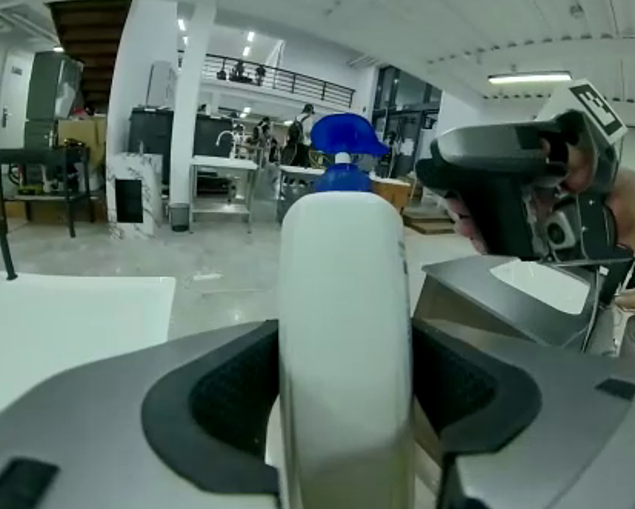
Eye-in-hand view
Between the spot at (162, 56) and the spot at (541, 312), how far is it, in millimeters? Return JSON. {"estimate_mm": 5208}
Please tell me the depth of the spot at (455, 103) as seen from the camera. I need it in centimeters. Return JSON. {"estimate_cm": 428.6}
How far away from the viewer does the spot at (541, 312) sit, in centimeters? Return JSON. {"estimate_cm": 42.1}
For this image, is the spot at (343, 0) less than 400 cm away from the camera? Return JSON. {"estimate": true}
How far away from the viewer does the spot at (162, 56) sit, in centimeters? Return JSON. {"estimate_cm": 270.1}
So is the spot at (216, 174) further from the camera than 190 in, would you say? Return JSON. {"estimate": false}
